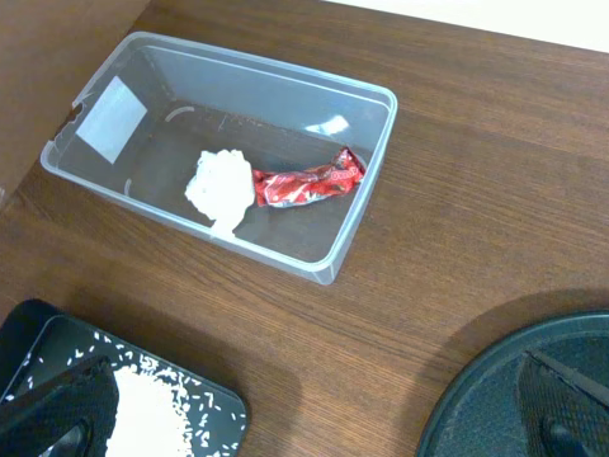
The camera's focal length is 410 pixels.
Width-wise, the white tissue @ (221, 196) comes in at 7.3 cm.
As the crow flies, the red wrapper @ (294, 188) to the white tissue @ (221, 196) is 8.1 cm.
The camera sees the white tissue @ (221, 196) at a depth of 44.3 cm.
